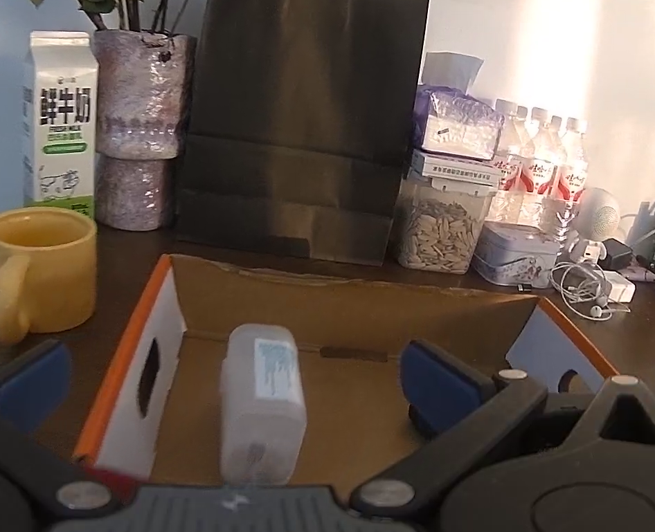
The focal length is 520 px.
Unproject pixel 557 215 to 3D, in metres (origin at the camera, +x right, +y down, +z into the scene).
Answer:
(0.358, -0.069, 0.742)

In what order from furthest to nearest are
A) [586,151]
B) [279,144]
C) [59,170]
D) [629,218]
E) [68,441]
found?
[629,218] → [586,151] → [279,144] → [59,170] → [68,441]

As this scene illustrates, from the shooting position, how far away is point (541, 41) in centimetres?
67.3

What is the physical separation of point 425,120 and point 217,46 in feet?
0.82

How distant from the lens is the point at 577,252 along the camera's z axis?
0.76 metres

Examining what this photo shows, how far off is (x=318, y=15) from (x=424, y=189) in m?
0.24

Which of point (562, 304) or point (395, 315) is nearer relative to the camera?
point (395, 315)

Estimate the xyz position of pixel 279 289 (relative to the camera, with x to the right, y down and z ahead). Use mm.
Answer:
(-38, 19, 406)

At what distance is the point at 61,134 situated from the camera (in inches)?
19.25

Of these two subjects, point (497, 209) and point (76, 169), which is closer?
point (76, 169)

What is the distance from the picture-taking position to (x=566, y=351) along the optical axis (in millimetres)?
390

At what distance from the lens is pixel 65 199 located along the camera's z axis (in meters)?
0.52

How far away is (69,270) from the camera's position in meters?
0.37

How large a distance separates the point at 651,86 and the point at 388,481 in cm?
91.3

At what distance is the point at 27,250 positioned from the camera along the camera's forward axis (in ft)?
1.10

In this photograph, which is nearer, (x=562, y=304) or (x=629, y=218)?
(x=562, y=304)

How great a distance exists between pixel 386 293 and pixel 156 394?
0.20 metres

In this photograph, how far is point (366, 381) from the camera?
1.338 ft

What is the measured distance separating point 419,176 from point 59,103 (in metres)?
0.41

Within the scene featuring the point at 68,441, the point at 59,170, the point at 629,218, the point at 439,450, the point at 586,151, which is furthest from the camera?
the point at 629,218

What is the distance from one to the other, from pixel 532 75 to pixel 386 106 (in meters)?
0.28

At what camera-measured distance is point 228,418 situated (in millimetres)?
260

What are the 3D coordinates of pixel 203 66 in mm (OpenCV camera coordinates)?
(-136, -224, 539)
